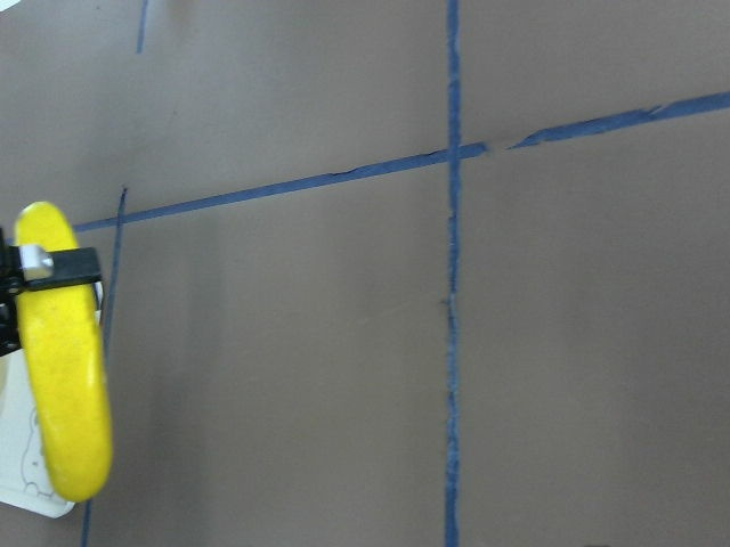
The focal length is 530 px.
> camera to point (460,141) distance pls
About 38.9 centimeters from the camera.
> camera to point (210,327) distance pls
About 49.2 centimeters from the camera.
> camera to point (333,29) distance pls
About 47.2 centimeters from the camera.
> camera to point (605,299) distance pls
About 32.1 centimeters from the camera.
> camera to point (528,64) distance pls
About 37.1 centimeters from the camera.
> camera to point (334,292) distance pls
About 42.6 centimeters from the camera.
